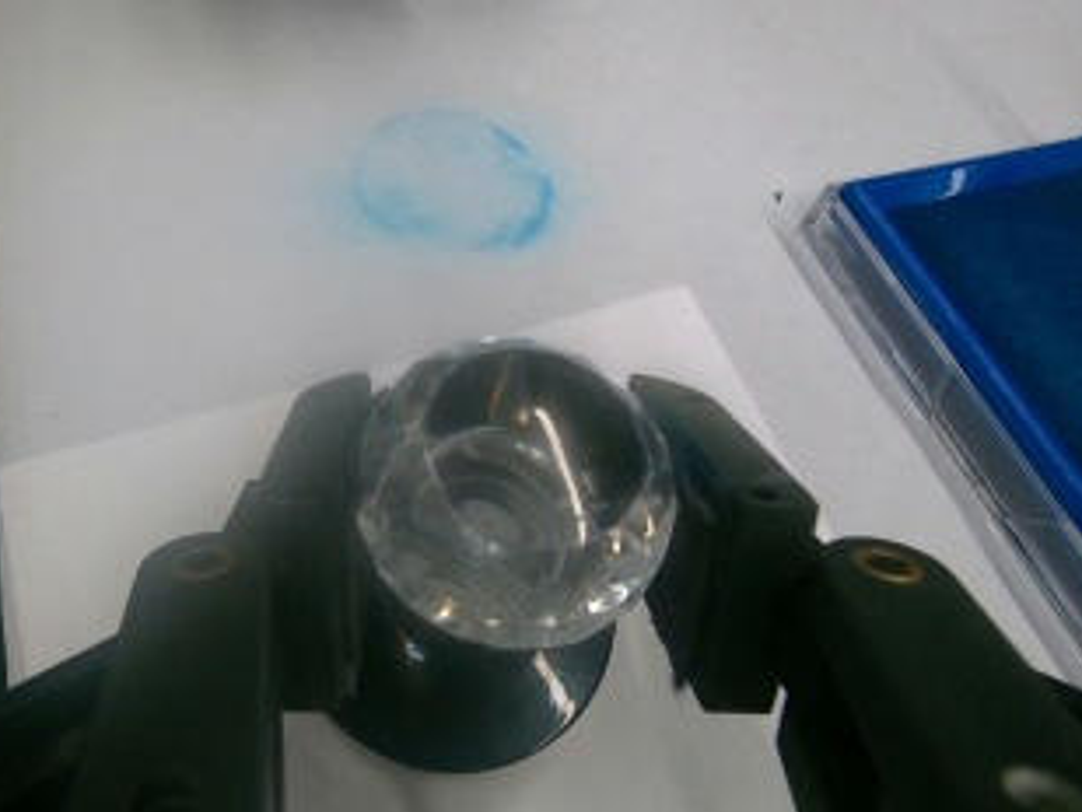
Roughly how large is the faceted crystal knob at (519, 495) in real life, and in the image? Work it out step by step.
Real size ≈ 3.5 cm
Edges: (365, 495), (674, 495)
Size in pixels = 674 − 365 = 309 px
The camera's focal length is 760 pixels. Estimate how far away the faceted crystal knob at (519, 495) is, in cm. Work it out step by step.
Depth = focal length × real size / size in pixels = 760 × 3.5 / 309 = 8.6 cm
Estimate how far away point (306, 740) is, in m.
0.12
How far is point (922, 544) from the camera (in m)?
0.15
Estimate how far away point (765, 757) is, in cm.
13.0
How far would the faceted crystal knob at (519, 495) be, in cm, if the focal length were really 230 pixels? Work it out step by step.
Depth = focal length × real size / size in pixels = 230 × 3.5 / 309 = 2.6 cm
